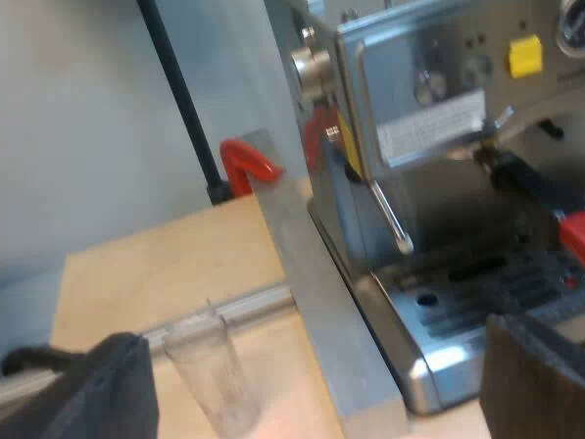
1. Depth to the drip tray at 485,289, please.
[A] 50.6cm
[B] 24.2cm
A
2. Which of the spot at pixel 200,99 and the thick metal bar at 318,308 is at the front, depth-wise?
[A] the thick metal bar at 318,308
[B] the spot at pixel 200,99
A
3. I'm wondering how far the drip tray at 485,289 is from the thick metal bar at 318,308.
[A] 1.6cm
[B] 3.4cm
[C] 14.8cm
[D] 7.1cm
C
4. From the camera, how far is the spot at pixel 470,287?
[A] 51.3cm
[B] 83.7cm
A
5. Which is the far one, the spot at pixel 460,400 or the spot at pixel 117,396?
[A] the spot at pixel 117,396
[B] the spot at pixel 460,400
B
